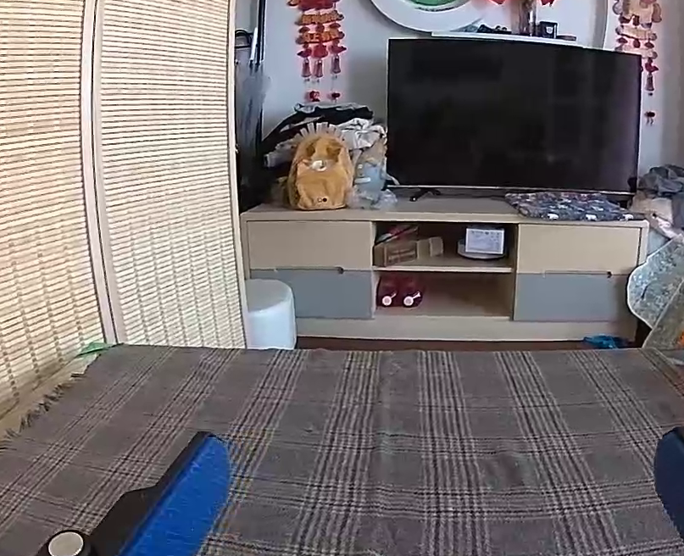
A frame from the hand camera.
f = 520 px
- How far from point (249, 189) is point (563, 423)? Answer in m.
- approx 1.793 meters
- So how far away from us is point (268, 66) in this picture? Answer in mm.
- Estimated at 2208 millimeters.
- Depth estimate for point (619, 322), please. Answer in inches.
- Point (619, 322) sits about 67.3 inches away.
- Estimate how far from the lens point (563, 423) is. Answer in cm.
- The camera is 58.3 centimeters from point (563, 423).
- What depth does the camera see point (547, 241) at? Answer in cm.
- Roughly 167.9 centimeters from the viewpoint.
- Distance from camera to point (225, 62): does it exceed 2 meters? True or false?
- false
